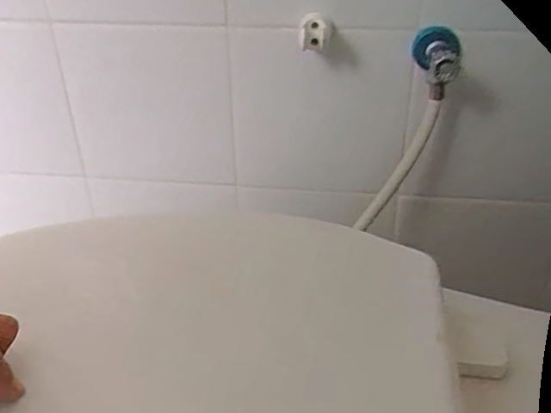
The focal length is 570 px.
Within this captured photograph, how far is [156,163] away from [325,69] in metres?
0.37

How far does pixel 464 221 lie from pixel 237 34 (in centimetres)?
35.7

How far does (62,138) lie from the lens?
0.74 m

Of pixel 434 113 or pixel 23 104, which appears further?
pixel 23 104

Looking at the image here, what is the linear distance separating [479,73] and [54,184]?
556 mm

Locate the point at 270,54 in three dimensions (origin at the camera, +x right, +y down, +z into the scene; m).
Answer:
(-0.005, -0.173, 0.651)

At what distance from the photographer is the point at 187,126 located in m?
0.83

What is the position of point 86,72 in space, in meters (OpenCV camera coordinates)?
(-0.260, -0.185, 0.789)

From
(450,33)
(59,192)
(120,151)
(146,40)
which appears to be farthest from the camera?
(120,151)

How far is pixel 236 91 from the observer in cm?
73.9

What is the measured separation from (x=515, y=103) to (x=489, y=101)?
30 millimetres

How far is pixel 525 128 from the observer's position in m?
0.66

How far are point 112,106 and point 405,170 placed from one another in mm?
447

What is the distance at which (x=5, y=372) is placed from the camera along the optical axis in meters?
0.33

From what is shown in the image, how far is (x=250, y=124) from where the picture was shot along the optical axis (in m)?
0.79

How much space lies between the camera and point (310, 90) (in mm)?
703

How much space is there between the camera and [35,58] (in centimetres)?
68.8

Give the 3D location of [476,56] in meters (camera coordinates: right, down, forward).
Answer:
(0.209, -0.156, 0.594)

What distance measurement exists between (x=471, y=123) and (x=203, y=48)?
1.053 ft

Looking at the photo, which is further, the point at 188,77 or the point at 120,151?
the point at 120,151

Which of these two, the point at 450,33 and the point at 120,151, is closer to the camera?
the point at 450,33

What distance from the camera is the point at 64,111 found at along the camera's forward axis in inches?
28.39

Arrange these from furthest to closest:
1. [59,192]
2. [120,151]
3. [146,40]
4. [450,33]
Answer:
[120,151]
[59,192]
[146,40]
[450,33]
